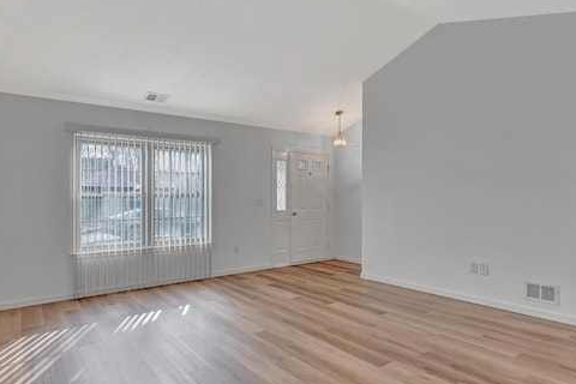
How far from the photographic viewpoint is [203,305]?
14.7ft

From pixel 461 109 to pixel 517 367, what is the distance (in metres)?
3.00

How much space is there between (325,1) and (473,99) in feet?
7.13

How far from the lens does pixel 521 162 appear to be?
424cm

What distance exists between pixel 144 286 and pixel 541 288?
15.8 feet

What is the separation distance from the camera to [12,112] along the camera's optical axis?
4353 mm

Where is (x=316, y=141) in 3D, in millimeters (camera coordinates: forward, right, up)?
(7320, 532, 977)

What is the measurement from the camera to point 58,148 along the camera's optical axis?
4.63m

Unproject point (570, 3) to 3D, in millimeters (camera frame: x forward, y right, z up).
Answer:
(3653, 2680, 1796)

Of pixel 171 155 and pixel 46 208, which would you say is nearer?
pixel 46 208

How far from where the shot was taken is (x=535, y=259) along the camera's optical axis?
13.6 ft

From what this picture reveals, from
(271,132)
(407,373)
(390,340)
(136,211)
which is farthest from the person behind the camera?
(271,132)

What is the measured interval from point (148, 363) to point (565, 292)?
4025mm

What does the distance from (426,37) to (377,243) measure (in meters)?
2.89

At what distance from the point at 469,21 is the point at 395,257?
3.14m

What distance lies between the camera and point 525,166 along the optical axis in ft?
13.8

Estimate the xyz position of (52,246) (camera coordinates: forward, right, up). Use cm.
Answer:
(459, -285, -66)

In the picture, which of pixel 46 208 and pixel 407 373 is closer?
pixel 407 373

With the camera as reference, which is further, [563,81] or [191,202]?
[191,202]

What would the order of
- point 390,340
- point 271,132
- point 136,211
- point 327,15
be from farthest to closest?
1. point 271,132
2. point 136,211
3. point 327,15
4. point 390,340

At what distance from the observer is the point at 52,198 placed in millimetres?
4585

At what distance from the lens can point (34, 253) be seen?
14.7 ft

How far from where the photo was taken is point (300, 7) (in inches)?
152
